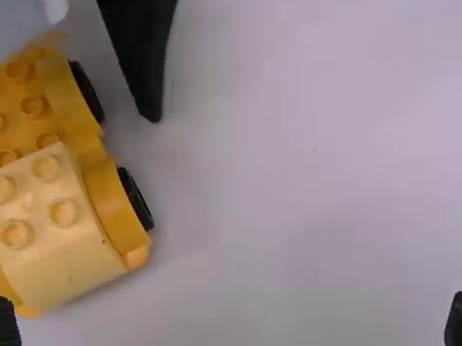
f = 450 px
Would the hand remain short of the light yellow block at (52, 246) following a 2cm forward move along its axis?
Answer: Yes
